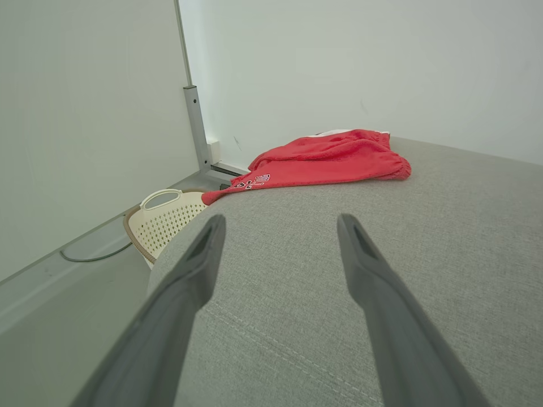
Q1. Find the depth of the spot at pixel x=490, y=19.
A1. About 20.1 in.

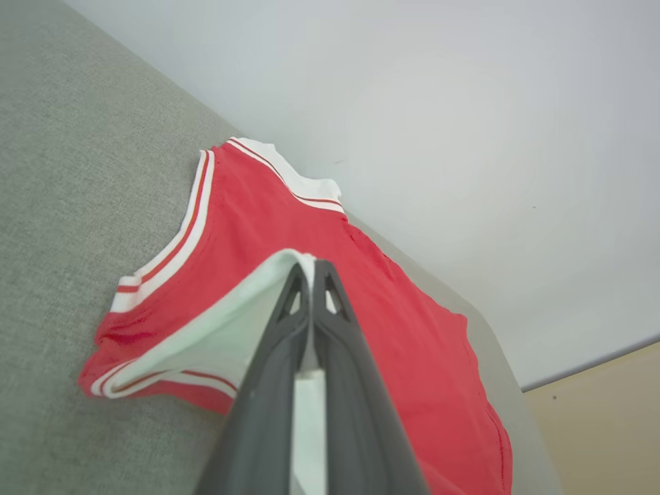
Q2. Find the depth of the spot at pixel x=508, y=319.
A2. About 38.9 in.

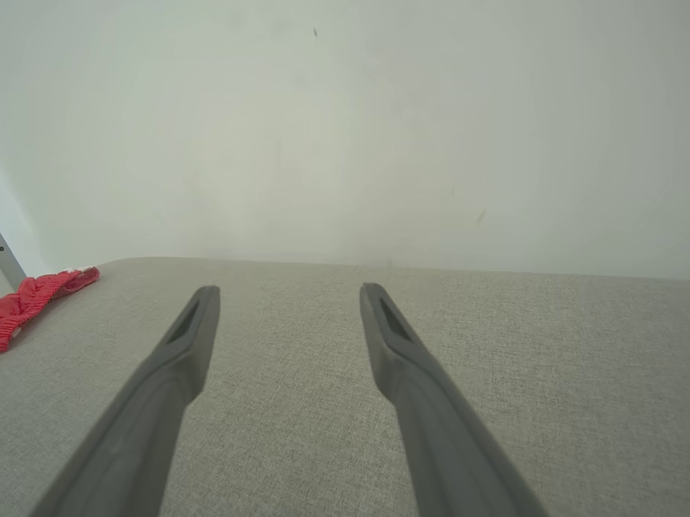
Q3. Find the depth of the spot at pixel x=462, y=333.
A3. About 9.5 in.

